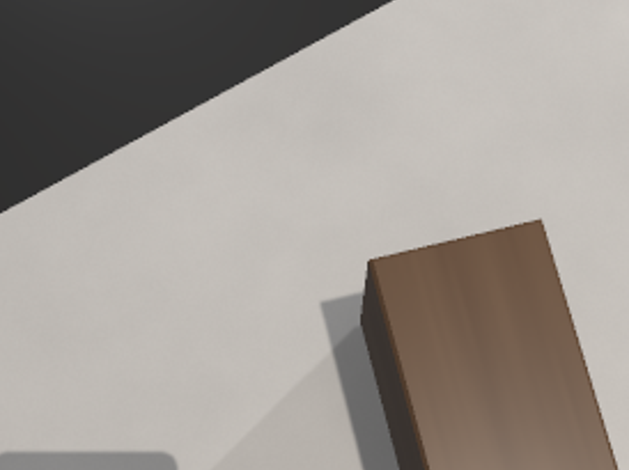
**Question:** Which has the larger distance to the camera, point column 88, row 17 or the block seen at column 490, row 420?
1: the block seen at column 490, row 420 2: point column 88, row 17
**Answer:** 2

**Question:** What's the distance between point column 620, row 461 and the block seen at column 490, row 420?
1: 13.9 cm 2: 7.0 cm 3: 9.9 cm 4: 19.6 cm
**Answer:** 2

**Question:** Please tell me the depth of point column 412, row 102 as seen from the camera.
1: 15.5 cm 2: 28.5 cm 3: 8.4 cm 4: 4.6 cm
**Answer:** 2

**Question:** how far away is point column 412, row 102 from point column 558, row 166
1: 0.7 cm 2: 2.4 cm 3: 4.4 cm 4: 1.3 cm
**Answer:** 3

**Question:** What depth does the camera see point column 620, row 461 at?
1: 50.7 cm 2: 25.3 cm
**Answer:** 2

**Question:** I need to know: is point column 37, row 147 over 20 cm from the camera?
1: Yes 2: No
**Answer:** 1

